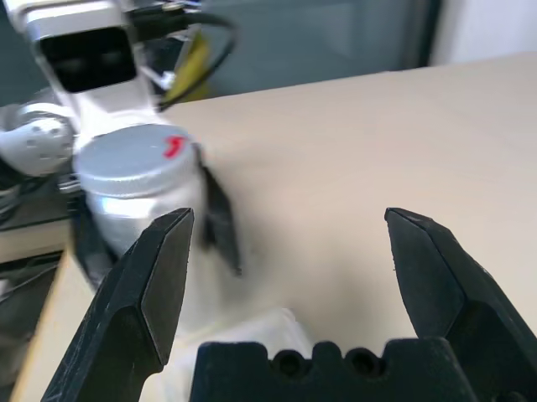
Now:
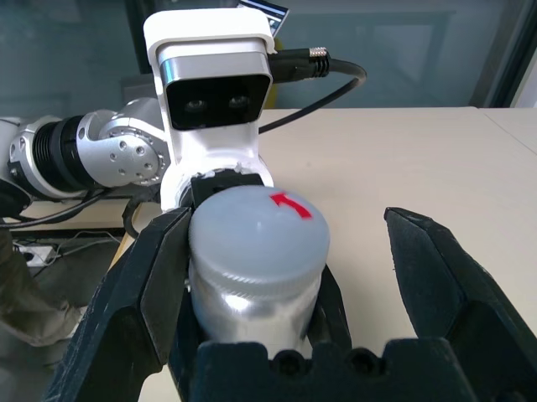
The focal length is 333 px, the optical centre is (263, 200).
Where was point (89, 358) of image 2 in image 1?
on the gripper
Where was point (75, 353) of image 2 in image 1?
on the gripper
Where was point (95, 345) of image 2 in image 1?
on the gripper
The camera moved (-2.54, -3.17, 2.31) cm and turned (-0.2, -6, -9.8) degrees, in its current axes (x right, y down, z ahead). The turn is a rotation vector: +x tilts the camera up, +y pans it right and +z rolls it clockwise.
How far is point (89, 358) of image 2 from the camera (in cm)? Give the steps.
In image 1: it moves with the camera, so can't triangulate
Depth ≈ 6.1 cm
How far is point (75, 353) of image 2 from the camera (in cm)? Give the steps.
In image 1: it moves with the camera, so can't triangulate
Depth ≈ 6.3 cm
